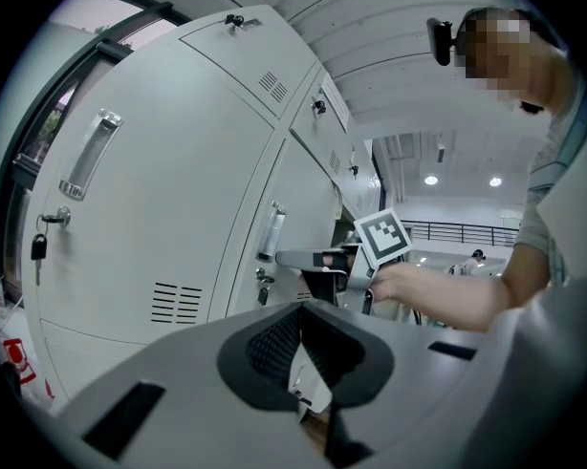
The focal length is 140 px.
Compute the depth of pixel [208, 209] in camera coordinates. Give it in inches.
7.5 inches

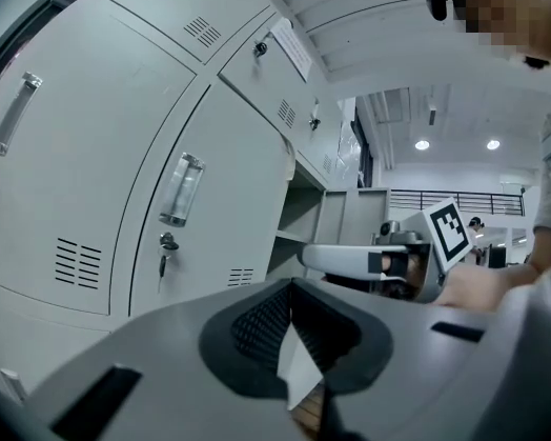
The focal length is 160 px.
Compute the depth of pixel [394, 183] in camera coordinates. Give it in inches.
197.7 inches

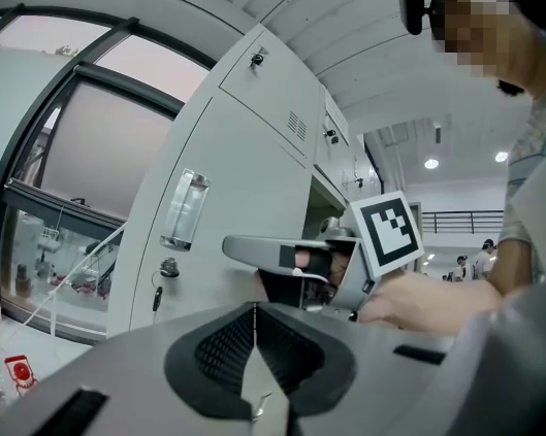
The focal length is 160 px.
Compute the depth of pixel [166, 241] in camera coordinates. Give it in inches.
6.6 inches

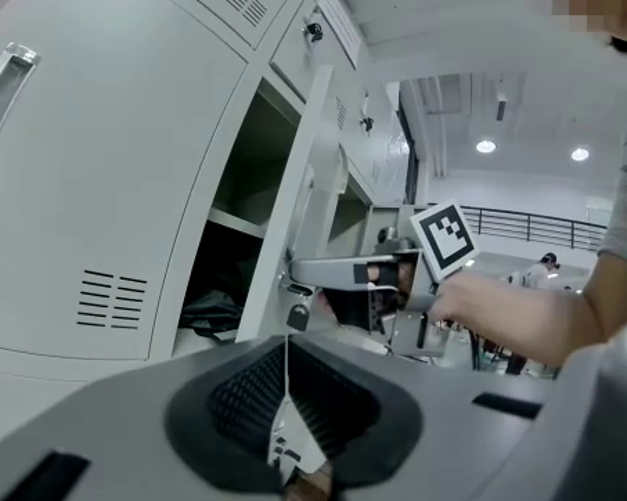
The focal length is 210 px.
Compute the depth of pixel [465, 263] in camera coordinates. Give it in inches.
7.4 inches

